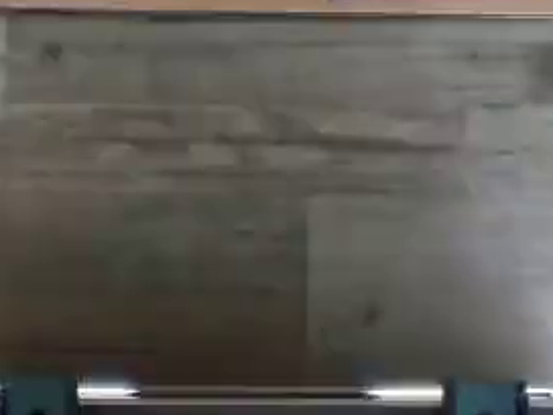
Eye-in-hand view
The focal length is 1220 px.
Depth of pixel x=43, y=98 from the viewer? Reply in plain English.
Measured from the camera, pixel x=43, y=98 is 992 millimetres away.

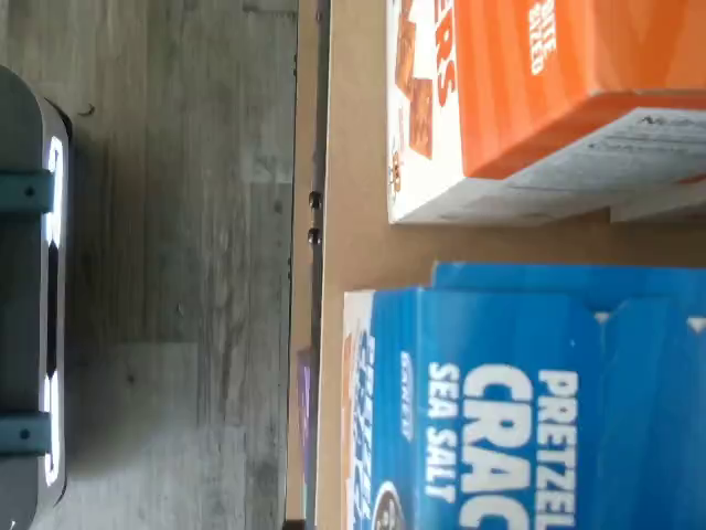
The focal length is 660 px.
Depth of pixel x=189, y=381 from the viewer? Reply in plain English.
Measured from the camera, pixel x=189, y=381 is 1007 millimetres away.

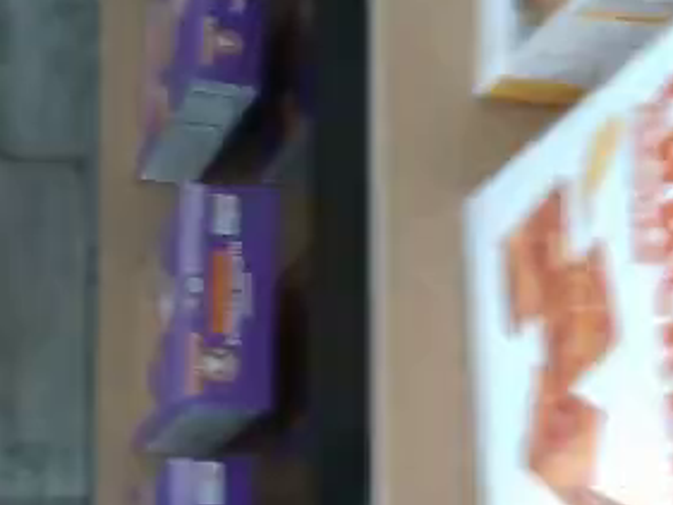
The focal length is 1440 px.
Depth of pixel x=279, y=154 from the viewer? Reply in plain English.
Measured from the camera, pixel x=279, y=154 is 1055 millimetres away.

